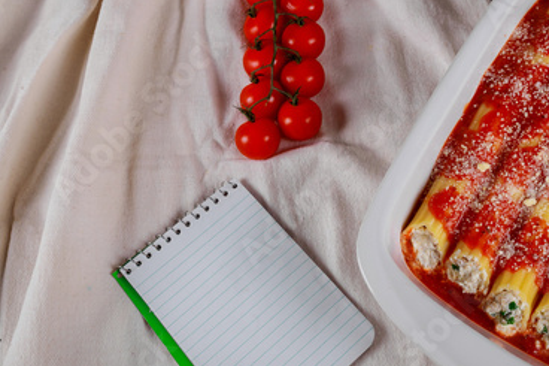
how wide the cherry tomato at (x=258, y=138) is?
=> 1 inch.
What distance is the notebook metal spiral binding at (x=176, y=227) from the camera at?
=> 21 inches.
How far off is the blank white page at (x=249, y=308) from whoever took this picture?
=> 20 inches.
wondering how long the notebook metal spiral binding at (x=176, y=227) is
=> 3 inches.
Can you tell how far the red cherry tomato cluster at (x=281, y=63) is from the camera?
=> 22 inches.
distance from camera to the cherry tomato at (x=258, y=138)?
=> 21 inches.
